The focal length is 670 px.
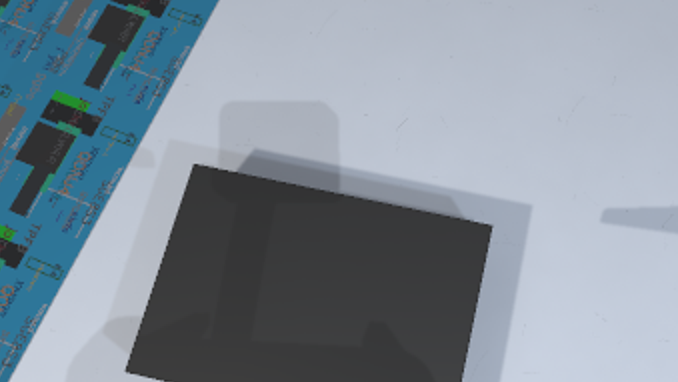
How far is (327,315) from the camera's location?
0.329 meters

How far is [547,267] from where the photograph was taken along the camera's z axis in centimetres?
37.0

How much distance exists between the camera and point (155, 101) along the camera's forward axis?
1357mm

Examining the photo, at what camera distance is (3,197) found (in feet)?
4.329

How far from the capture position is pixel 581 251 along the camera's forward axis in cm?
37.1

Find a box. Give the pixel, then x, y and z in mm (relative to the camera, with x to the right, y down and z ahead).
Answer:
(315,305), at (-11, 57, 331)

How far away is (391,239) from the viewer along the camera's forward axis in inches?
13.34

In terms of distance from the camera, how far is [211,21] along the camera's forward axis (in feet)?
1.480

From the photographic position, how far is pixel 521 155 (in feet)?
1.297
